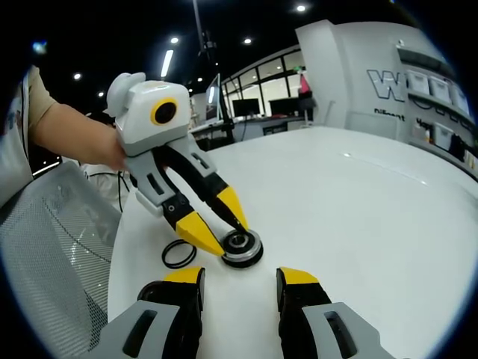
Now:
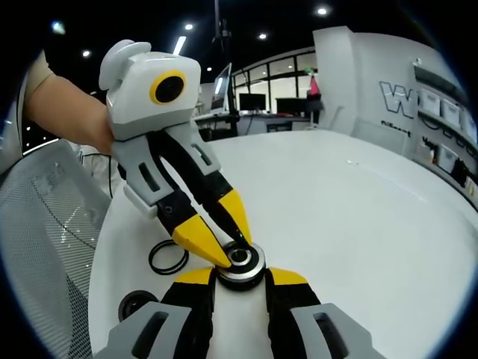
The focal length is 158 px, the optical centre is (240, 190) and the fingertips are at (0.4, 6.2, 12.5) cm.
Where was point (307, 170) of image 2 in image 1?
[300, 166]
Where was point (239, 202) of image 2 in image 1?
[234, 195]
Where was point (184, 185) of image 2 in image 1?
[187, 187]
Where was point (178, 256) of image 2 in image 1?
[187, 252]
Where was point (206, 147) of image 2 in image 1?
[204, 155]
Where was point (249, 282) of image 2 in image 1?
[248, 260]
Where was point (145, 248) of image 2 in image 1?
[158, 247]
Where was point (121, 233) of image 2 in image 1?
[135, 235]
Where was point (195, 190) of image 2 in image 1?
[197, 190]
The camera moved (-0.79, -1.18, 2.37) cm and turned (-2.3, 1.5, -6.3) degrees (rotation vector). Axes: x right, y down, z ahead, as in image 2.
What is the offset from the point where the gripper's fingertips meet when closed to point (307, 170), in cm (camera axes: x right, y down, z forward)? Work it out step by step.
In image 1: (300, 166)
Lens distortion: small
Corrected for the turn = (300, 166) rotated by (2.3, -1.5, 6.3) degrees = (298, 166)
Disparity in x = 298 - 307 = -9 px, too small to triangulate
Depth ~ 32.1 cm
Right of the camera ~ 14.5 cm
Down from the camera ~ -4.4 cm
From the fingertips = (right, down, depth) - fingertips = (14.5, -4.4, 32.1) - (0.4, 6.2, 12.5) = (14.1, -10.6, 19.6) cm
If I closed now, would that point be between the fingertips? no
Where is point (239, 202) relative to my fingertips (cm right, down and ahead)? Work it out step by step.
In image 1: (234, 195)
Lens distortion: small
Corrected for the turn = (234, 195) rotated by (2.3, -1.5, 6.3) degrees = (230, 188)
Disparity in y = 188 - 202 = -14 px
Pixels from centre = 188 - 190 = -2 px
Depth = (focal length * move down - pixels from centre * move ahead) / disparity = (158 * (-1.18) - (-2) * 2.37) / (-14) = (-186.44 - (-4.74)) / (-14) = -181.7 / (-14) = 13.0 cm
Right of the camera = (x - centre x) * depth / focal length = (239 - 240) * 13.0 / 158 = -0.1 cm
Down from the camera = (y - centre y) * depth / focal length = (202 - 190) * 13.0 / 158 = 1.0 cm
From the fingertips = (right, down, depth) - fingertips = (-0.1, 1.0, 13.0) - (0.4, 6.2, 12.5) = (-0.5, -5.2, 0.5) cm
If I closed now, would that point be between the fingertips? no
